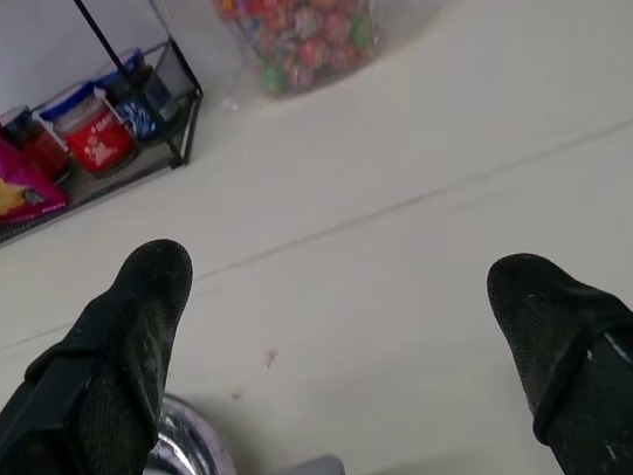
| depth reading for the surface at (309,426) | 0.169 meters |
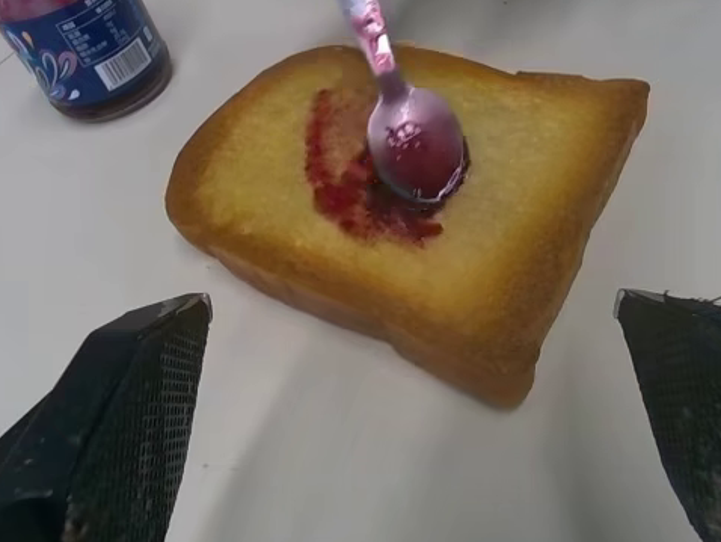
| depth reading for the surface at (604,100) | 0.182 meters |
